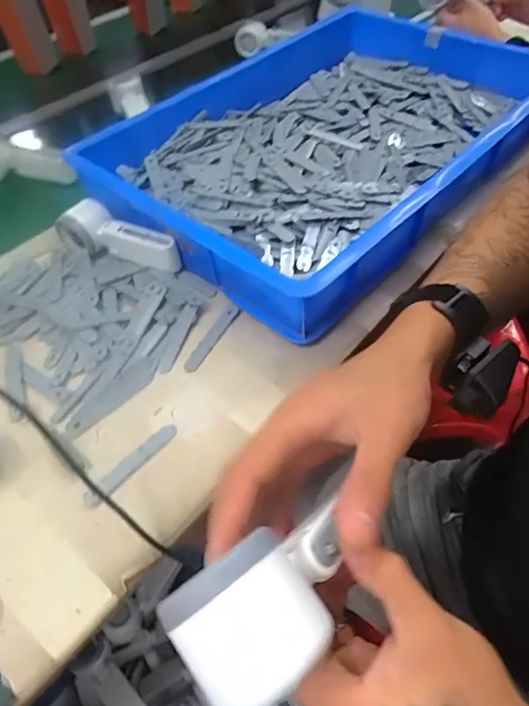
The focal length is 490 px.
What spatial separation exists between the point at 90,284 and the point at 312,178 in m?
0.300

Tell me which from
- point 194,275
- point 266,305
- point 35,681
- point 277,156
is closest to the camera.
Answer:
point 35,681

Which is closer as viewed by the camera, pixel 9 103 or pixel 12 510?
pixel 12 510

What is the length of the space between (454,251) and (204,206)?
11.83 inches

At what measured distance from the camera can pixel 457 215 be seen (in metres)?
0.615

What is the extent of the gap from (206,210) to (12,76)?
2.864 ft

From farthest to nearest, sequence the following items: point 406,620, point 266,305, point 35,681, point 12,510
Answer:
1. point 266,305
2. point 12,510
3. point 35,681
4. point 406,620

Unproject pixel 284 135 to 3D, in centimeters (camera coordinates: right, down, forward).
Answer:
(2.9, -30.2, 67.9)

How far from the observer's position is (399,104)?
0.763m

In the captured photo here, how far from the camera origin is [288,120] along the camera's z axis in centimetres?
71.5

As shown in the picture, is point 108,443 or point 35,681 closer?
point 35,681

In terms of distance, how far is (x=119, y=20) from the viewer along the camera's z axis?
1259mm

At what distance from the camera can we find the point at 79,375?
501 millimetres

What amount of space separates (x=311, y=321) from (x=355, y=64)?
0.590m

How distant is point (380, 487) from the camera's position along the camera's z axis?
0.237 m

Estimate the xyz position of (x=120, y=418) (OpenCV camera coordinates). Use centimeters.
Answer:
(-13.5, 6.1, 46.3)

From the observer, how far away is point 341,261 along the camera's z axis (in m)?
0.471

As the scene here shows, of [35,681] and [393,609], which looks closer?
[393,609]

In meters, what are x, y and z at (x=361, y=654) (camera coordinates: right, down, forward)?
(0.055, 0.171, 0.274)

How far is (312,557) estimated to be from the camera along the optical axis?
0.784ft

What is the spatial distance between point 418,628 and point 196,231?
0.416m

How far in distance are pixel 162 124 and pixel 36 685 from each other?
63.5 centimetres

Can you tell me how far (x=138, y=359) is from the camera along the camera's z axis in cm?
50.2
